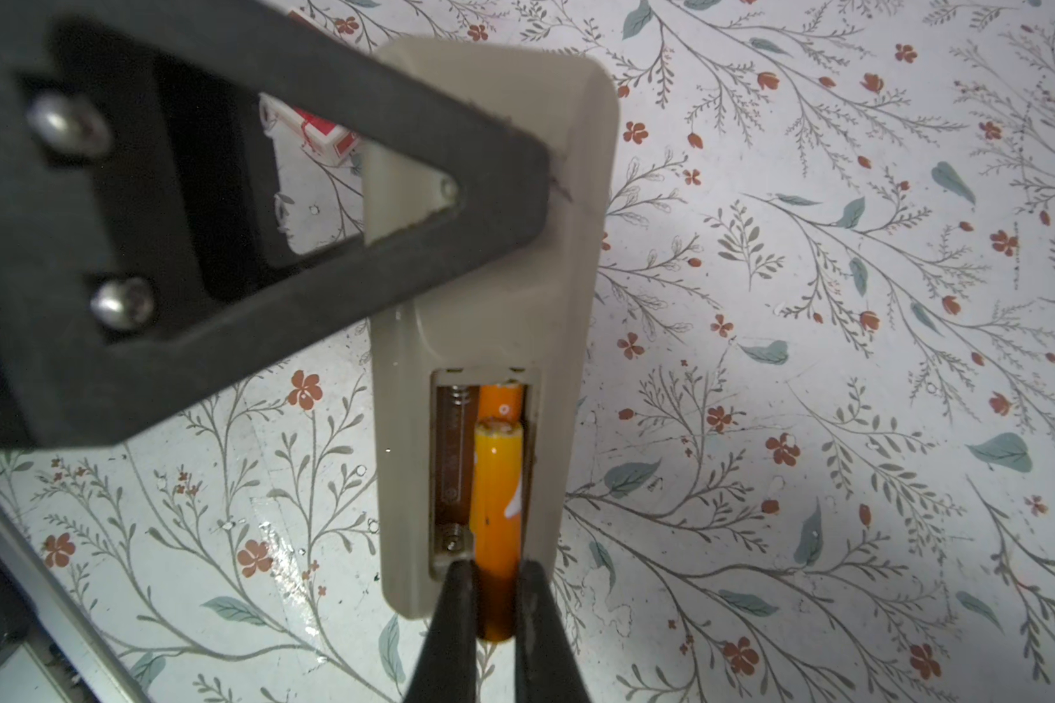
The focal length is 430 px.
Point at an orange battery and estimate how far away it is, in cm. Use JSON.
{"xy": [495, 521], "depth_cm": 9.0}
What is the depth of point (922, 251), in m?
0.26
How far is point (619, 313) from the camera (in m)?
0.24
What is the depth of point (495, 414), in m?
0.09
